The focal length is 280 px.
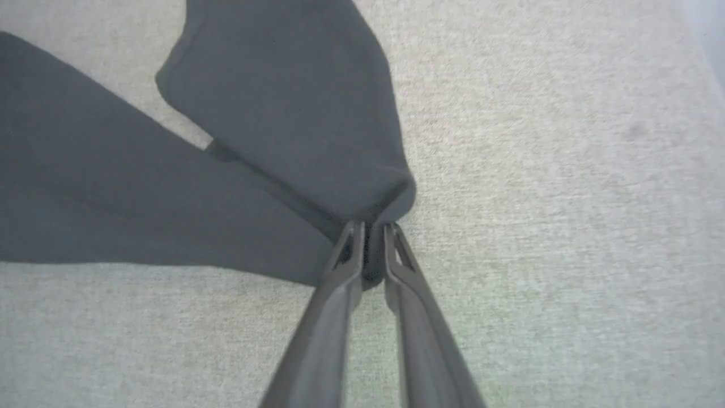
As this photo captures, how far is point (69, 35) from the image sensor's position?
0.172 meters

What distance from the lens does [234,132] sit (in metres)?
0.148

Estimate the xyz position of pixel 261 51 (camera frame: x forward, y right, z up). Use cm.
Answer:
(15.3, -5.5, 8.3)

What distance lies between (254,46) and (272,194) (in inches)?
3.30

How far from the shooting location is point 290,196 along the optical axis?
14.3 cm

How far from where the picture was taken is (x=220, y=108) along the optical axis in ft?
0.492

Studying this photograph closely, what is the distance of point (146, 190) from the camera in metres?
0.141

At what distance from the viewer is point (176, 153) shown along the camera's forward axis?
0.484 ft

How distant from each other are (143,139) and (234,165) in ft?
0.176

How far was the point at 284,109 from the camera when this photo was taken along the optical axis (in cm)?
15.1

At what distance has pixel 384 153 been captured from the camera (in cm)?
14.2

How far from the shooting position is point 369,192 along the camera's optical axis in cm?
13.5

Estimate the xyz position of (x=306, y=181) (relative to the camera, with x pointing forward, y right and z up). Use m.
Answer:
(0.141, -0.027, 0.011)

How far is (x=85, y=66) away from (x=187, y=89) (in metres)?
0.078

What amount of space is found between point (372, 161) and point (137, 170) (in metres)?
0.123

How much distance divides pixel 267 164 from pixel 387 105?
0.230ft

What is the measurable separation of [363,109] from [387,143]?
0.075ft

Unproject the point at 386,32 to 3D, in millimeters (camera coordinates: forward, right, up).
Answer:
(155, 15, 96)
